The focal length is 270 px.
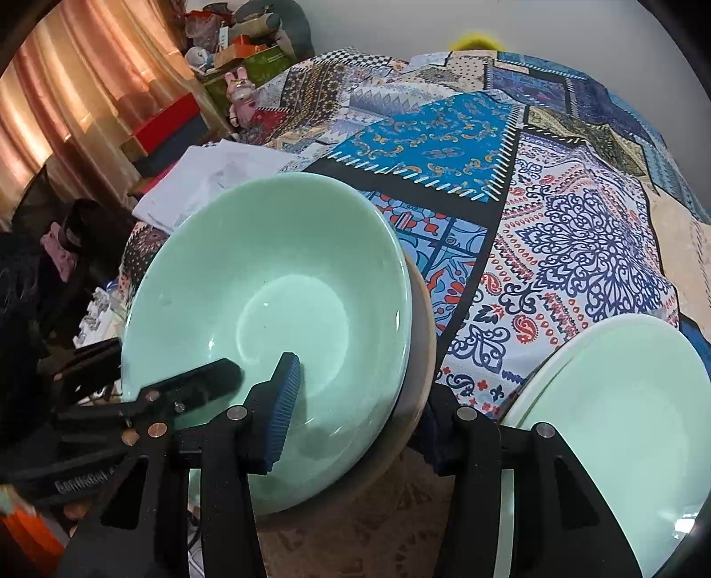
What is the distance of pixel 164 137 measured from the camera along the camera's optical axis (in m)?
0.600

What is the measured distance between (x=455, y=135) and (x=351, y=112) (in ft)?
0.877

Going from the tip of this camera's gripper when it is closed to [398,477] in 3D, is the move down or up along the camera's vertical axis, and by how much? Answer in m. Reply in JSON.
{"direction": "down", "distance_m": 0.043}

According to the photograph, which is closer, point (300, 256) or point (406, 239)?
point (300, 256)

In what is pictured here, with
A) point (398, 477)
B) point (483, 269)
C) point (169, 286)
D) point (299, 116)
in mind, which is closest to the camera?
point (398, 477)

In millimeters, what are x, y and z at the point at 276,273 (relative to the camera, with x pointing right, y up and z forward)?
(-38, 12, 144)

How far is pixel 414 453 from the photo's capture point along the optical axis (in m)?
0.106

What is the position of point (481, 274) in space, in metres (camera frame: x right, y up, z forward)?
(0.078, 0.013, 0.148)

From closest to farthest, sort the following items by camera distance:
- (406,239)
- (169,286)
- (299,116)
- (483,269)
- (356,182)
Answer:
(169,286)
(483,269)
(406,239)
(356,182)
(299,116)

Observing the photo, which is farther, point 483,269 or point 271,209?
point 483,269

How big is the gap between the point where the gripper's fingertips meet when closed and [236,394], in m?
0.062

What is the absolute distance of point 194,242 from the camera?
0.129 m

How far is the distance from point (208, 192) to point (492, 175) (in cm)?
52.9

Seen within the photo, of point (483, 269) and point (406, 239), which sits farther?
point (406, 239)

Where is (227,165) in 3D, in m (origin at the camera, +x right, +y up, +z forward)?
(-0.260, 0.281, 0.505)

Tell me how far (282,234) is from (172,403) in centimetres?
9.7

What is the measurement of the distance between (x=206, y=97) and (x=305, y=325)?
1597 mm

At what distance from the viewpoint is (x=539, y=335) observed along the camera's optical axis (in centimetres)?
11.1

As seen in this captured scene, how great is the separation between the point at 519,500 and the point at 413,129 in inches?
12.10

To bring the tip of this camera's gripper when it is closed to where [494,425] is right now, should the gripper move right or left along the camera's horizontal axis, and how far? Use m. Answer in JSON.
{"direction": "right", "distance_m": 0.041}

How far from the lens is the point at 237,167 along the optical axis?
0.492m

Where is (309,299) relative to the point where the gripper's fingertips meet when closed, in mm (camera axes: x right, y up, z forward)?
(-20, 35, 5)

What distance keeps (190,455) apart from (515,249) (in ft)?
0.634

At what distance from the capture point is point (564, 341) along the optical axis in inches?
4.06

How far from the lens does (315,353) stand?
4.84 inches

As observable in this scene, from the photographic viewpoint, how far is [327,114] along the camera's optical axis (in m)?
0.629

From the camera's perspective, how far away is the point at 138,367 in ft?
0.356
